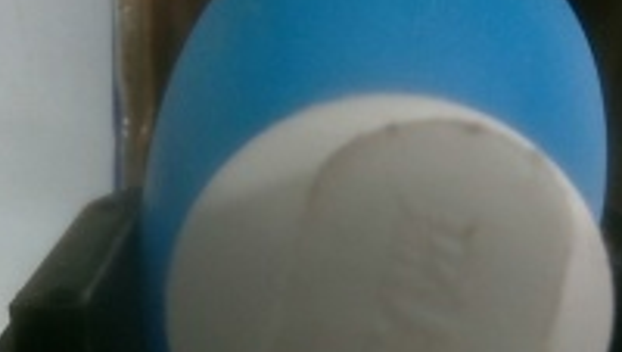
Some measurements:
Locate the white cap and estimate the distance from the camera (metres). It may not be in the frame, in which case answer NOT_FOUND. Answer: (x=393, y=306), 0.068 m
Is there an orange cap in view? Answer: no
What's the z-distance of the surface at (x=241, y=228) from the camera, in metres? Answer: approx. 0.067 m
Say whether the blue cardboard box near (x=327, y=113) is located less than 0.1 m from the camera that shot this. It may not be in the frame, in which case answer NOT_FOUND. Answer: NOT_FOUND
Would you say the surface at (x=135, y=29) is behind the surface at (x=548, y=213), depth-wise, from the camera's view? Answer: yes
